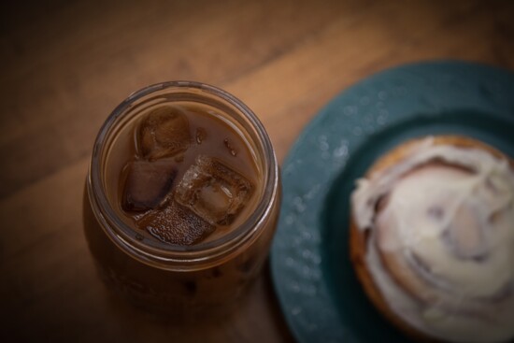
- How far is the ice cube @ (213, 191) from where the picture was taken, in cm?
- 38.3 centimeters.
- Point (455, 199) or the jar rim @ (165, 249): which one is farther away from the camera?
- Point (455, 199).
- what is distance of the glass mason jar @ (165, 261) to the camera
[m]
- 0.367 meters.
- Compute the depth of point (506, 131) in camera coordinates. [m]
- 0.512 meters.
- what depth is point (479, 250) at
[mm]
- 463 millimeters.
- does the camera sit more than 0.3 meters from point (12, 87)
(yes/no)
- Yes.
